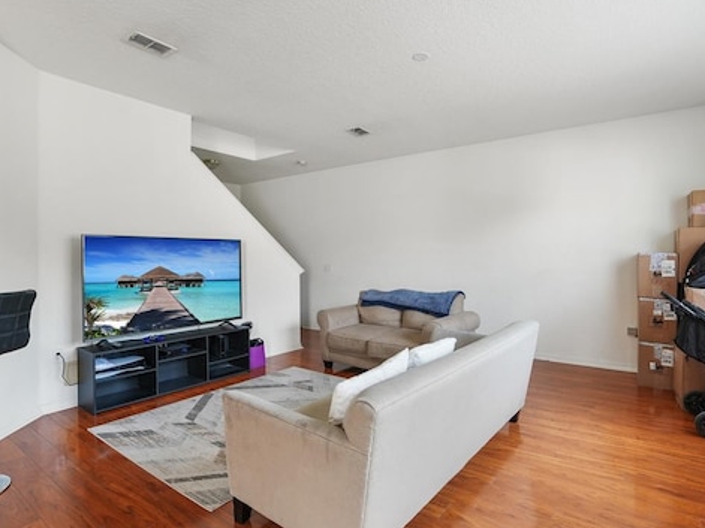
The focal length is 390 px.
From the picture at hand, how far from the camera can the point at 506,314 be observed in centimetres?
478

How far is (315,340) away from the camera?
5.92 meters

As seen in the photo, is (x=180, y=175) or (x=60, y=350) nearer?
(x=60, y=350)

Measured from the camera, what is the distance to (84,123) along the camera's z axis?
3.54m

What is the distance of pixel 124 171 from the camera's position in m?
3.79

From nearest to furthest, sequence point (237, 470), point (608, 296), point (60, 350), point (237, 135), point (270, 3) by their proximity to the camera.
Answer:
point (237, 470), point (270, 3), point (60, 350), point (608, 296), point (237, 135)

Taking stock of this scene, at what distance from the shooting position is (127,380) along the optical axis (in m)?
3.75

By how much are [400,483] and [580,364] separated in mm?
3705

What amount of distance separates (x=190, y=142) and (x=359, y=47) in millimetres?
2500

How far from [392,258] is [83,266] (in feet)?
12.5

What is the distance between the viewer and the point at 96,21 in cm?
259

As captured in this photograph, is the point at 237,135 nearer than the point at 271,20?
No

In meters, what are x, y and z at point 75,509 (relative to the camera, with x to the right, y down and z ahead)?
(-1.39, 1.24, 2.00)

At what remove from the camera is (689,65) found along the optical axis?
114 inches

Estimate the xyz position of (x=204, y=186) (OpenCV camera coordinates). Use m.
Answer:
(-1.62, -0.85, 4.40)

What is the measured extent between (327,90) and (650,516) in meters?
3.70

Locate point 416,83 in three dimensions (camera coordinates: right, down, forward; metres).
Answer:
(0.56, -1.55, 3.36)

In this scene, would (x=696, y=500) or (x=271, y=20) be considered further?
(x=271, y=20)

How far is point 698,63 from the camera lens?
2.87 m

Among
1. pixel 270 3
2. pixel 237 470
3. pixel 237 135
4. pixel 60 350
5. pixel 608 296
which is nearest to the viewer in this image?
pixel 237 470

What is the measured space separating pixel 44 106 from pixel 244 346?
2.76m

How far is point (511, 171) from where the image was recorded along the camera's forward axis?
4752 millimetres

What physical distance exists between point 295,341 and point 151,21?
3.88 m
